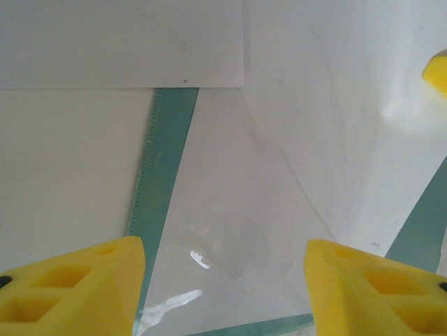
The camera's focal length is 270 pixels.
Q: State the up/down offset of the narrow teal strip at x=164, y=154 from the gripper's pointing line in the end effector's frame.
A: 0.011 m up.
Q: On which side, left or right, of the fingers is the narrow teal strip at x=164, y=154?
A: Left.
Q: please estimate depth for the papers at x=314, y=105
A: 0.196 m.
Q: I'm trying to aim at the papers at x=314, y=105 — tell me the sideways and up/down shift.
A: 0.063 m right, then 0.014 m up.
Q: How far does the camera sit from the narrow teal strip at x=164, y=154?
A: 0.136 m.
